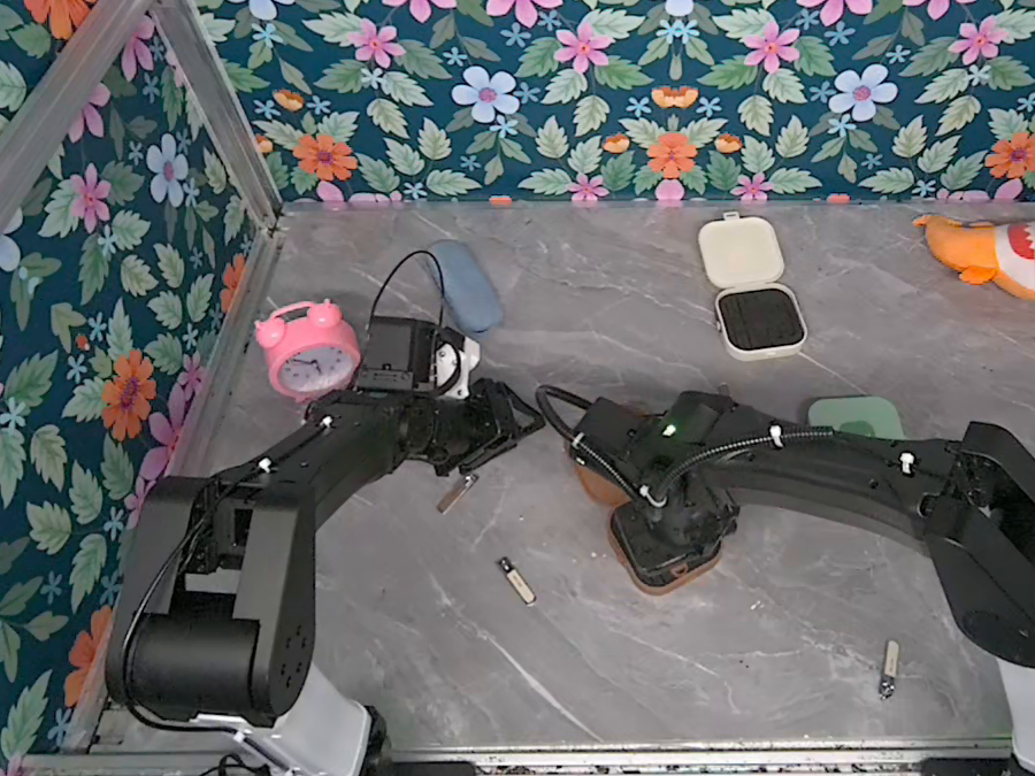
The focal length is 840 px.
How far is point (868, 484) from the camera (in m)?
0.537
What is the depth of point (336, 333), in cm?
98.0
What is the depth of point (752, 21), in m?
1.038
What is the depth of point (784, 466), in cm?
58.1
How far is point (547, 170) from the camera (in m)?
1.216
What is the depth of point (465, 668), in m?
0.840
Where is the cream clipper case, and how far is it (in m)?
(759, 316), 1.098 m
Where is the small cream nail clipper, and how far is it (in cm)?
(529, 593), 87.5 cm
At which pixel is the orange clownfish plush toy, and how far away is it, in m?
(1027, 260), 1.065 m
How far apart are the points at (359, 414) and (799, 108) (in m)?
0.735
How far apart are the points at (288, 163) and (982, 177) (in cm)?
100.6
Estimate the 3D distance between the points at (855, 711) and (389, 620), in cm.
47.2
